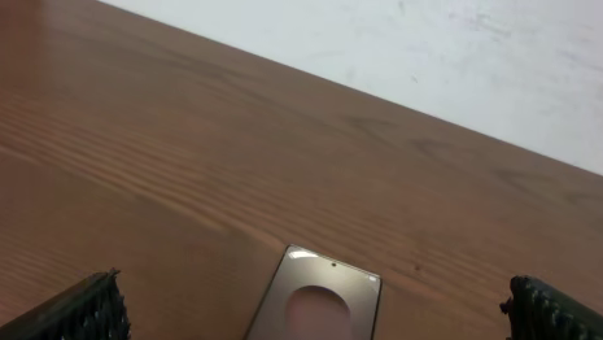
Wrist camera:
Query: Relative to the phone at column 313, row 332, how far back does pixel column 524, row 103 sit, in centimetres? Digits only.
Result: 28.9
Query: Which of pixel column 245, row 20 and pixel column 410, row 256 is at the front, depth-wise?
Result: pixel column 410, row 256
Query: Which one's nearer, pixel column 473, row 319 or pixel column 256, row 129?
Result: pixel column 473, row 319
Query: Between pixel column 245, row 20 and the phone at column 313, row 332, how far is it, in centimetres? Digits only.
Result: 45.9
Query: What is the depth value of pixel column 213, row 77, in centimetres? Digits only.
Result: 51.9
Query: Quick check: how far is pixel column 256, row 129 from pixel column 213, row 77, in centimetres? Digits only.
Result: 11.8
